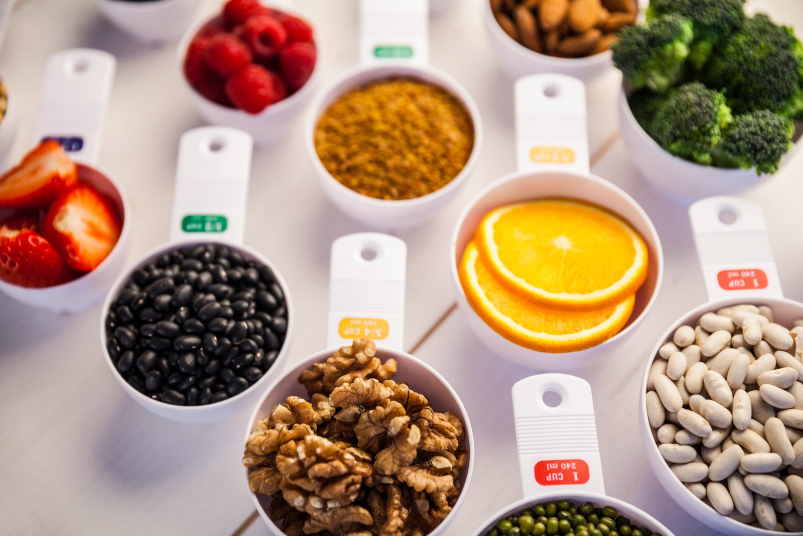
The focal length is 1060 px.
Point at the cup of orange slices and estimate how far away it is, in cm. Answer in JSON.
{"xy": [554, 243], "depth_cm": 43.4}
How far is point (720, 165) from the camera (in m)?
0.449
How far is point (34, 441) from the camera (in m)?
0.438
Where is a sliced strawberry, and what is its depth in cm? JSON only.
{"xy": [82, 227], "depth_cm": 43.8}
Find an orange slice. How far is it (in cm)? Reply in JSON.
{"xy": [535, 316], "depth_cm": 41.8}
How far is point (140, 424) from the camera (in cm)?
44.1
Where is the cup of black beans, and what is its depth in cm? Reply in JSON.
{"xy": [196, 329], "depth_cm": 41.7}
